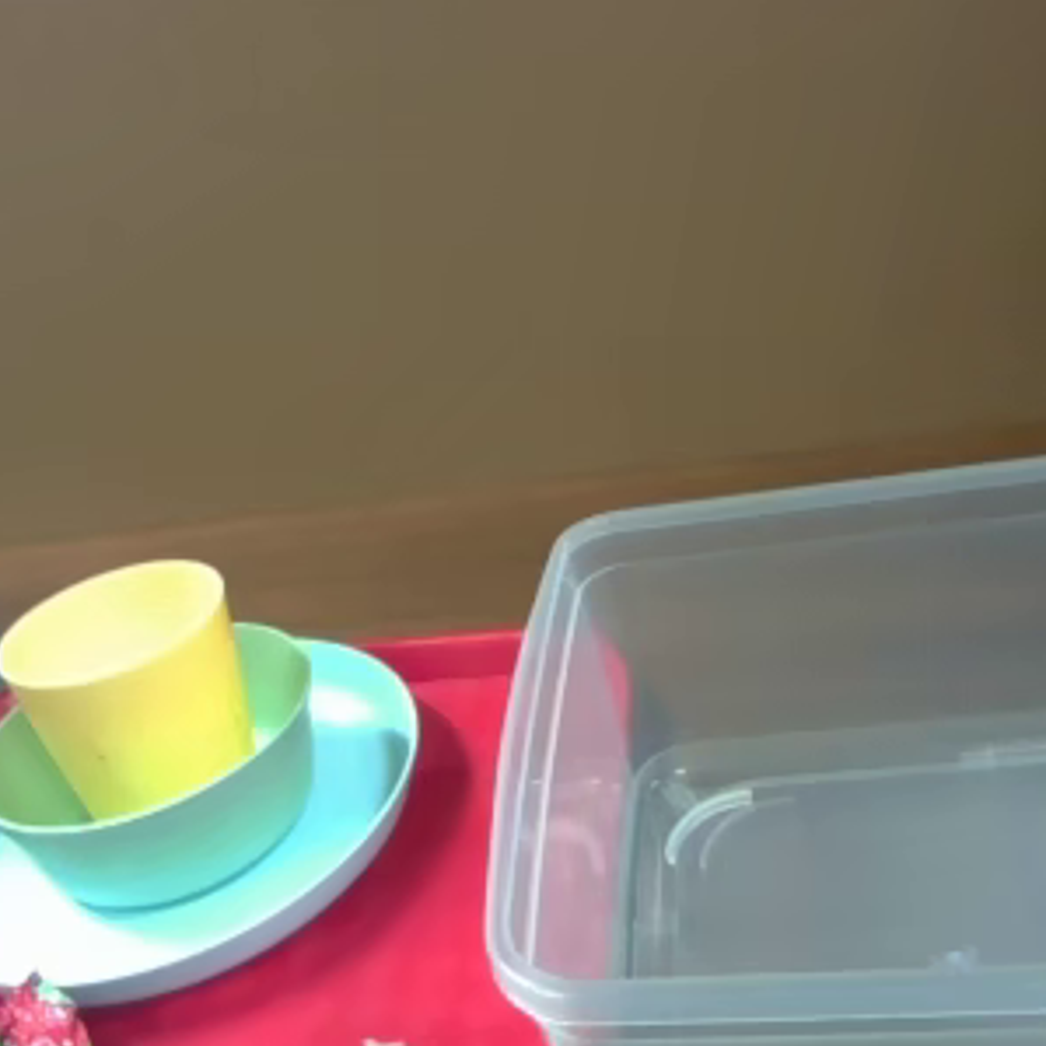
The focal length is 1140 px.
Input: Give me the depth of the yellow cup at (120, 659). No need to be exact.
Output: About 14 inches.
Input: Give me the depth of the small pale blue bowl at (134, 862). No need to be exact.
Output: About 14 inches.
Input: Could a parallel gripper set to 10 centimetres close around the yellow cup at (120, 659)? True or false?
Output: True.
